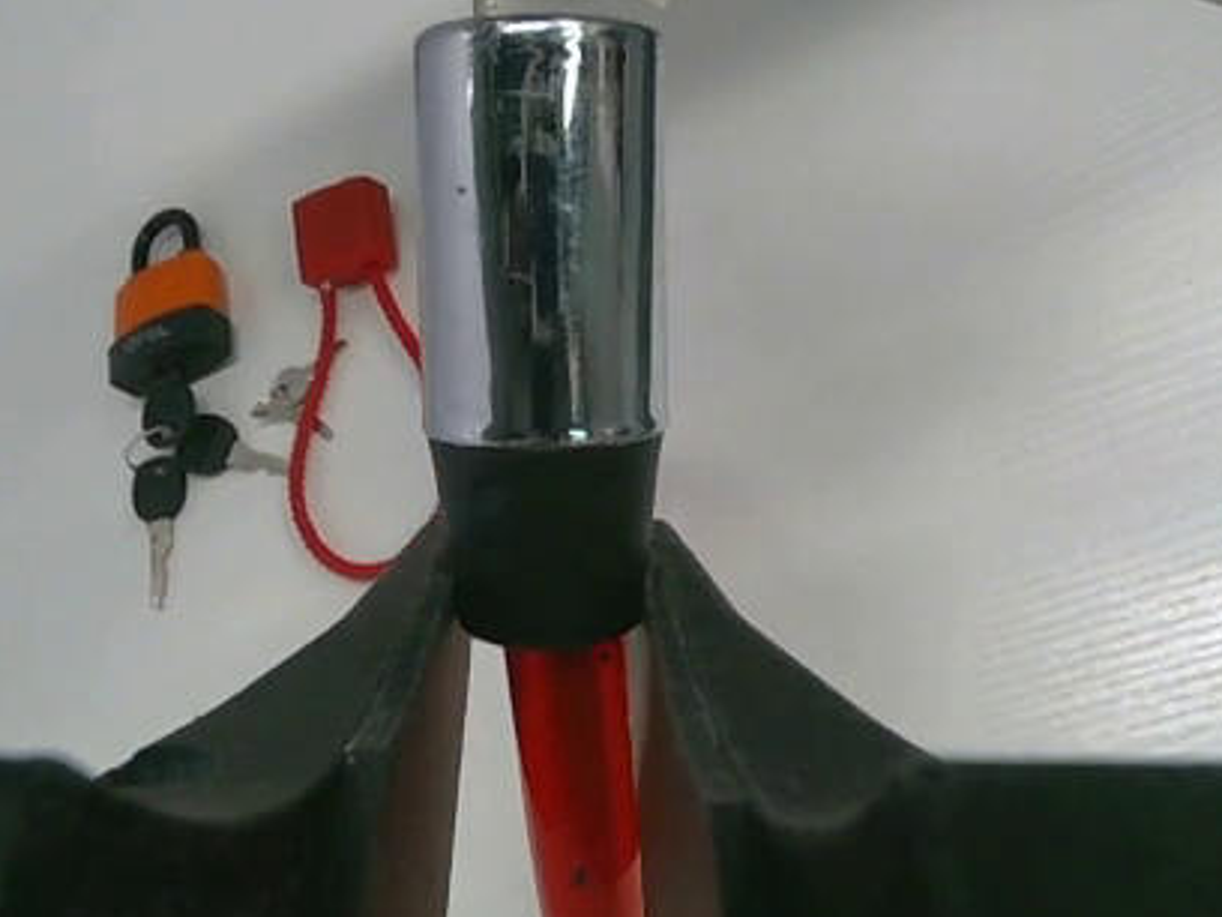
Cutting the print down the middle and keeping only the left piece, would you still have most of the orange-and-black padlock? Yes
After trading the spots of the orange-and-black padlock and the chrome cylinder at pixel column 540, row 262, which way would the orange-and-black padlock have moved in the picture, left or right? Right
